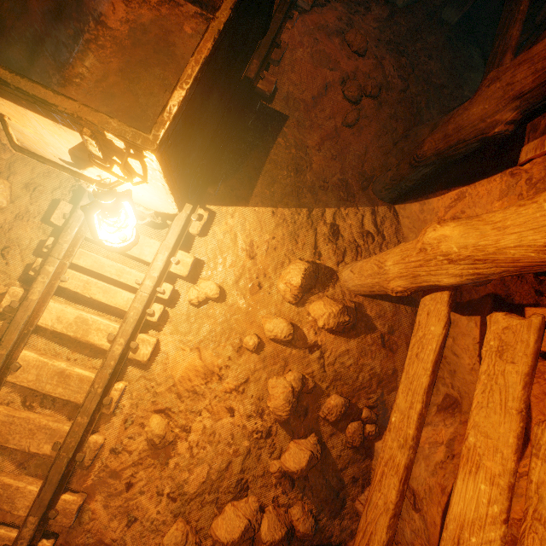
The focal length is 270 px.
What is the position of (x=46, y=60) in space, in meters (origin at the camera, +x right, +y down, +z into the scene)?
(-1.27, -1.19, 1.53)

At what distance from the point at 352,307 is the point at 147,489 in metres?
2.27

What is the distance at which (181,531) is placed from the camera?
2.03 m

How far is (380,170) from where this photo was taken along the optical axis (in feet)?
10.2

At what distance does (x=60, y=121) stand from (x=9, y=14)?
2.36 ft

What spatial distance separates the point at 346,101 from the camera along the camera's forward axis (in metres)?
3.05

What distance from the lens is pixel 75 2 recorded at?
1.55 meters

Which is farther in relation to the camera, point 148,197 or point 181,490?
point 181,490

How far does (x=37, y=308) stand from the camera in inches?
83.8

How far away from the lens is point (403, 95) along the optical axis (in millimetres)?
3199

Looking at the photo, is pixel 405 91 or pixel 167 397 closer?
pixel 167 397

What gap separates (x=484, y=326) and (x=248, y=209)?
220cm

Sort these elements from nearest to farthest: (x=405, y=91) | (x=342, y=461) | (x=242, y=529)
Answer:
(x=242, y=529) → (x=342, y=461) → (x=405, y=91)

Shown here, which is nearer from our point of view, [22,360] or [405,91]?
[22,360]

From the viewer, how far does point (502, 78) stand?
1688 millimetres

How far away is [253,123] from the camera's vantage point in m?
2.72

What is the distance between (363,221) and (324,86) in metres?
1.53

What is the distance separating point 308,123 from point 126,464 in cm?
361

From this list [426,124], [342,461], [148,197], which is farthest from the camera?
[426,124]

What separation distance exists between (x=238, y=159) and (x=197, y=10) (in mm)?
1052

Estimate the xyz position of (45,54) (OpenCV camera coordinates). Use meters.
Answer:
(-1.26, -1.21, 1.51)

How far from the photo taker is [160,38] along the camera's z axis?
185 centimetres

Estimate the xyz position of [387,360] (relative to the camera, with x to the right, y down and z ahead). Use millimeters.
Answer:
(1107, 843, 2633)
